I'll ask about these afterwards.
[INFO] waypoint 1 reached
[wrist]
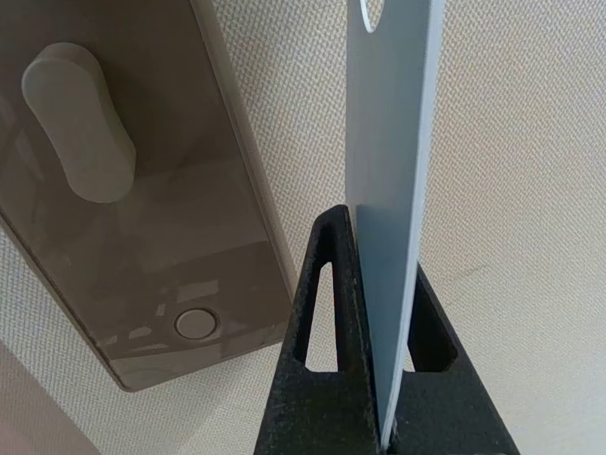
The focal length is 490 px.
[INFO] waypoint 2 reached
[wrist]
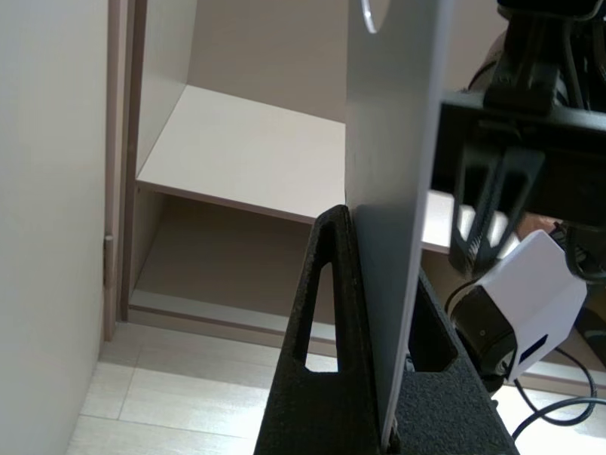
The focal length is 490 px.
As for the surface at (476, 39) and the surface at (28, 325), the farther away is the surface at (476, 39).
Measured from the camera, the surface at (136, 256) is 107.4 cm away.
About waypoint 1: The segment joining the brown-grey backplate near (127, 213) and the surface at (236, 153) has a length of 3.8 cm.
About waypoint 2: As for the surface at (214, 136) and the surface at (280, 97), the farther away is the surface at (280, 97).
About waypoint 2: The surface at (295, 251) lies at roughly 144.3 cm from the camera.
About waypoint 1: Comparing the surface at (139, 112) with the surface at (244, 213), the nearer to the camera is the surface at (139, 112).
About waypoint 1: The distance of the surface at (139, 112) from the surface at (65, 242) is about 4.9 cm.
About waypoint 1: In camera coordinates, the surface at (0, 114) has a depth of 12.6 cm.
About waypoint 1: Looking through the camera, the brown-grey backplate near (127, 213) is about 14.8 cm away.
